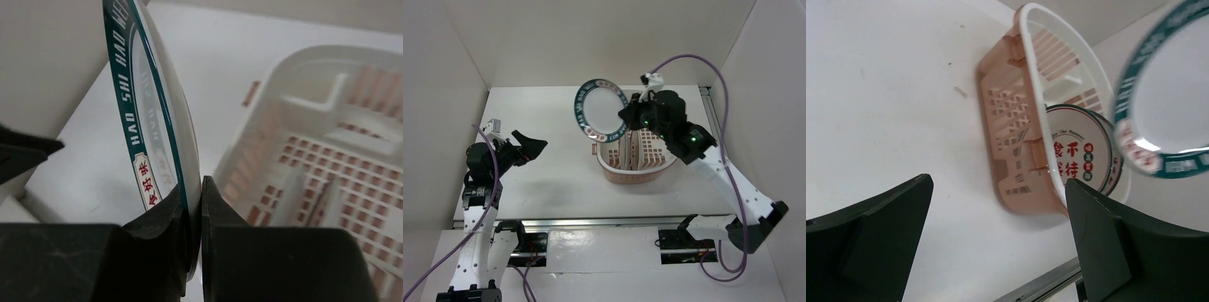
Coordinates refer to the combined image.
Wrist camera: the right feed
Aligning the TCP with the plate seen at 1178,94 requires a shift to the right.
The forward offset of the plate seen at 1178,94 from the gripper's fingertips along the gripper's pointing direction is twelve centimetres.
